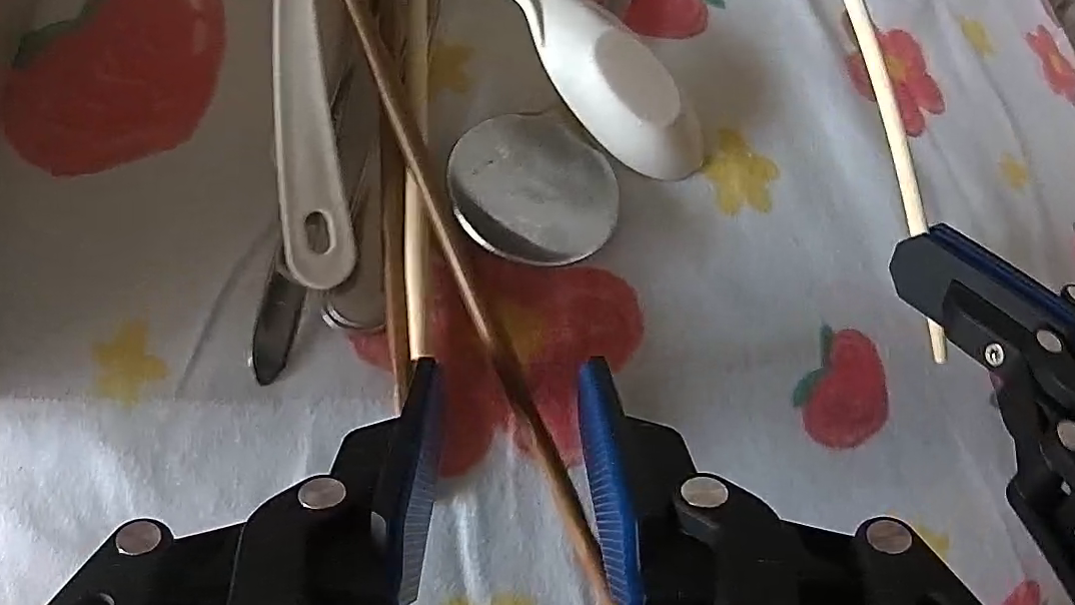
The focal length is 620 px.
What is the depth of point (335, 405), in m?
0.131
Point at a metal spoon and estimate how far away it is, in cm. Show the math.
Location: (533, 189)
Opposite edges: (448, 189), (618, 189)
Apparent size = 618 - 448 = 170 px
True size: about 4.3 cm
Depth = focal length * true size / apparent size = 620 * 4.3 / 170 = 15.7 cm
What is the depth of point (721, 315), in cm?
15.4
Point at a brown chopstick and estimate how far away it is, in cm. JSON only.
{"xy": [494, 339], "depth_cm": 13.1}
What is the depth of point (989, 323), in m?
0.107
